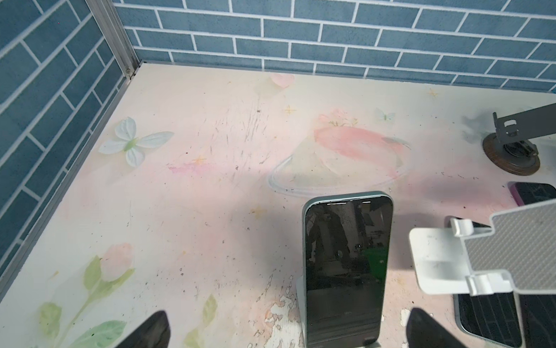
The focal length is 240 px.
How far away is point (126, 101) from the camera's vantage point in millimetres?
493

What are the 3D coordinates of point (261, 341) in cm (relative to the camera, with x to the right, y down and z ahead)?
(-1.9, 18.0, 27.4)

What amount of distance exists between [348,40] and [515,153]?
1.263 feet

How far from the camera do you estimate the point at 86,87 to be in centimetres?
49.2

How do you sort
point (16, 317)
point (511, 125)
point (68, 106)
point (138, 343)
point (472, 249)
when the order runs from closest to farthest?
point (138, 343)
point (472, 249)
point (16, 317)
point (511, 125)
point (68, 106)

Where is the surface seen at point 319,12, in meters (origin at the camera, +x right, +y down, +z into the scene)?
(0.086, -0.307, 0.497)

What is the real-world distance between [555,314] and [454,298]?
0.399 ft

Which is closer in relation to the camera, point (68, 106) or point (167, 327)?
point (167, 327)

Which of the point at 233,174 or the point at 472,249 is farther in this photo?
the point at 233,174

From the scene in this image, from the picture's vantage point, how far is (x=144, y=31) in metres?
0.56

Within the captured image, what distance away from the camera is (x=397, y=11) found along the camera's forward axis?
483 mm

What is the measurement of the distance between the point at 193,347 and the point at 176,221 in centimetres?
15.4

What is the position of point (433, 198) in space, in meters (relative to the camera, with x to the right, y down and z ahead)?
(0.255, 0.038, 0.384)

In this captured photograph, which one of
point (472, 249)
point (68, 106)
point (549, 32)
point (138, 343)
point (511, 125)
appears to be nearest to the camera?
point (138, 343)

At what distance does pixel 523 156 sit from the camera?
426 millimetres

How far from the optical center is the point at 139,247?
333 mm

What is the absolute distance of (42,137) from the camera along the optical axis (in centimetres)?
40.6

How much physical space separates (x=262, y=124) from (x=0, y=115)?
0.37 meters

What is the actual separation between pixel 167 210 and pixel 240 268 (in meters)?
0.14

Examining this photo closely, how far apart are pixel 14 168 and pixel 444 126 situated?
73.6cm

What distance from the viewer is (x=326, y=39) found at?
538 millimetres

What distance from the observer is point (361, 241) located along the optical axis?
18.8 cm

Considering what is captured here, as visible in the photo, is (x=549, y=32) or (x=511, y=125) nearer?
(x=511, y=125)
